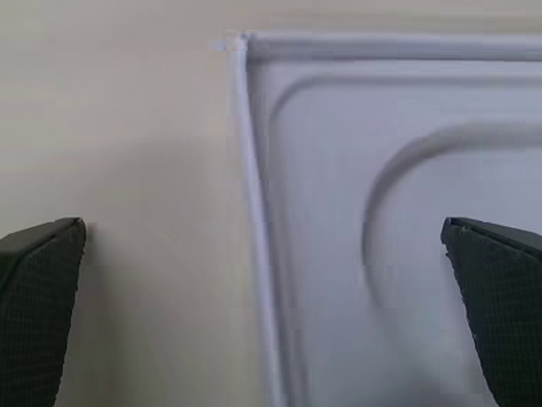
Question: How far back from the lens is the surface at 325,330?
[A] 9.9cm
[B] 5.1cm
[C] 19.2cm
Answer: A

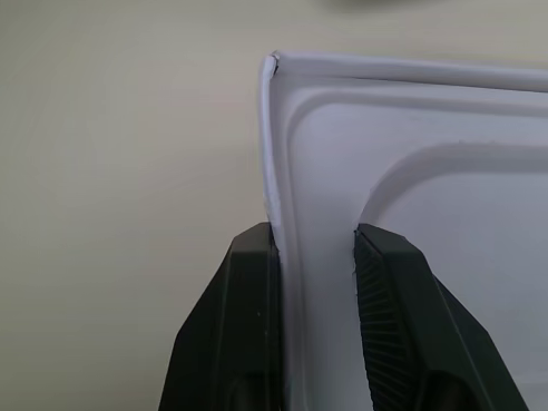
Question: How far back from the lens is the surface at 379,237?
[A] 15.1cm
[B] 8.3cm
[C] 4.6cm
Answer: B

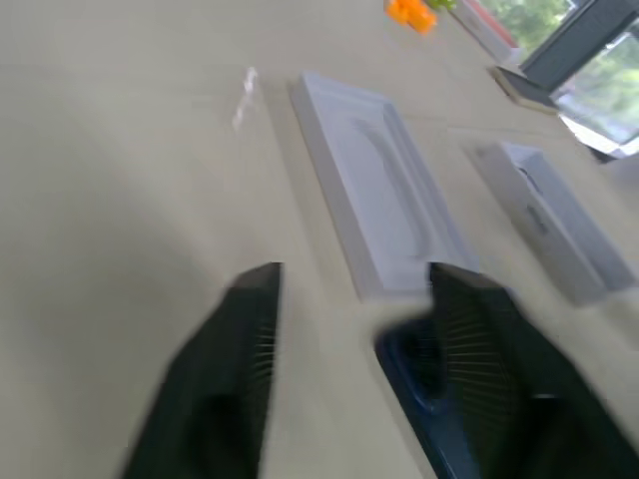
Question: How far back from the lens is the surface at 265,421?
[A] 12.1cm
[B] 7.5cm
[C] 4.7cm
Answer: B

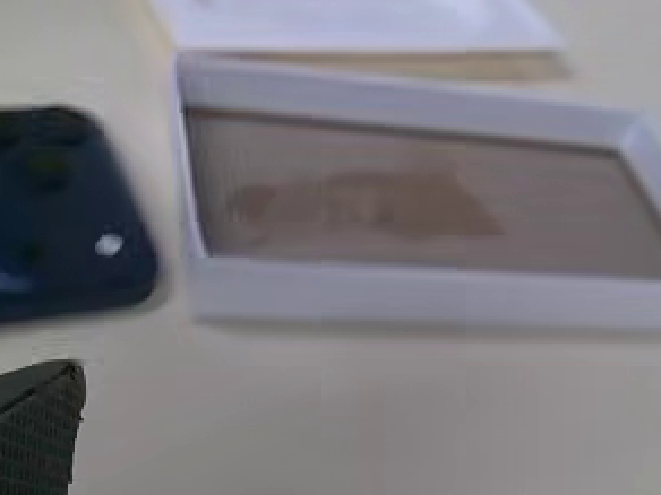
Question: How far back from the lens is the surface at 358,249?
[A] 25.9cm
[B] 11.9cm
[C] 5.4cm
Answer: A

